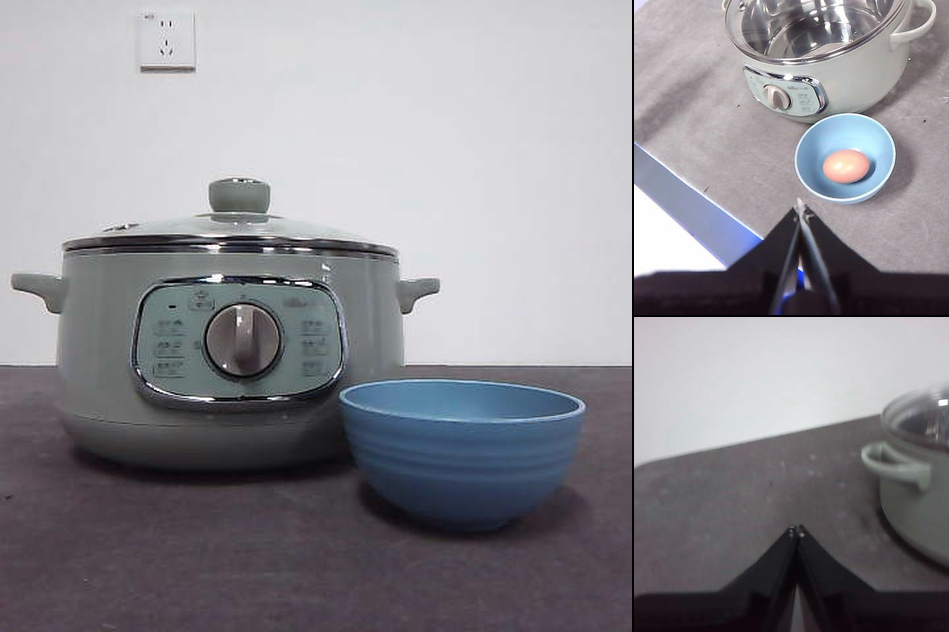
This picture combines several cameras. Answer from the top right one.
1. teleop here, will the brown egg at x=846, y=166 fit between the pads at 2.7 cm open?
No
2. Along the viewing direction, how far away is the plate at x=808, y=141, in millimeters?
382 mm
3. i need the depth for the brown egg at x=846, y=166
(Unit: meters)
0.365 m
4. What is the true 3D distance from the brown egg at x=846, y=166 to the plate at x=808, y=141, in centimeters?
5.9 cm
